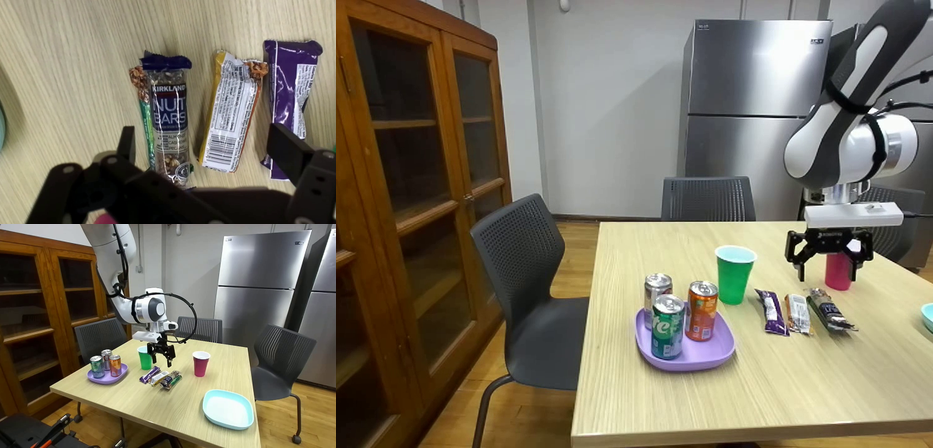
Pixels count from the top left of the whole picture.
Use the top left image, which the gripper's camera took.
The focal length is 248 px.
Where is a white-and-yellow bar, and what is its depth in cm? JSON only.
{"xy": [228, 112], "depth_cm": 24.5}
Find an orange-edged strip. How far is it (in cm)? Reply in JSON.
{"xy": [256, 70], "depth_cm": 23.7}
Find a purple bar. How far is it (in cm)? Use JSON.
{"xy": [284, 85], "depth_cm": 22.9}
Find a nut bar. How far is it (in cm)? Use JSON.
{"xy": [170, 109], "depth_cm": 23.2}
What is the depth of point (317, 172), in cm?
9.5
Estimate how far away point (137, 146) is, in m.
0.292
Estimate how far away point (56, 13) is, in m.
0.254
